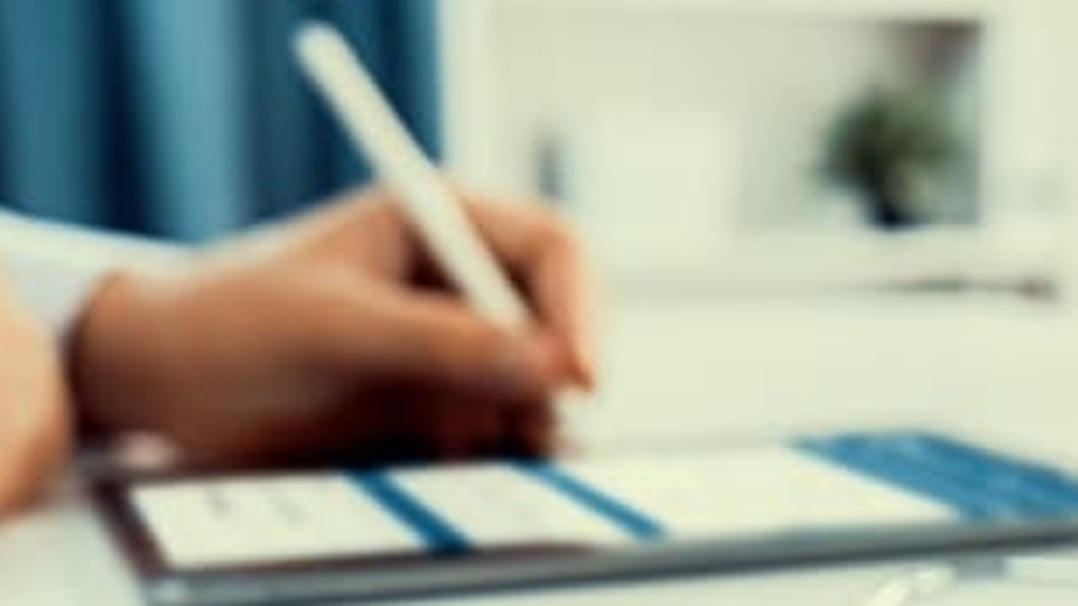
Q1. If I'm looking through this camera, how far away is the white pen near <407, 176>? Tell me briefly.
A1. The estimated depth of the white pen near <407, 176> from the camera is 30.2 in.

